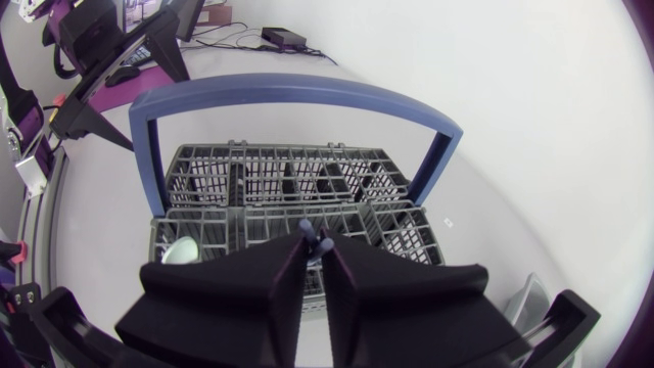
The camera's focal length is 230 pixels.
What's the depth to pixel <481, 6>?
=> Roughly 36.8 centimeters from the viewpoint.
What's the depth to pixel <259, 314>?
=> Roughly 4.1 centimeters from the viewpoint.
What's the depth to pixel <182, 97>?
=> Roughly 8.5 centimeters from the viewpoint.
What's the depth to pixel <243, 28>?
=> Roughly 112.7 centimeters from the viewpoint.
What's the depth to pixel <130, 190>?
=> Roughly 26.4 centimeters from the viewpoint.
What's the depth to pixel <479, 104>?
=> Roughly 48.5 centimeters from the viewpoint.
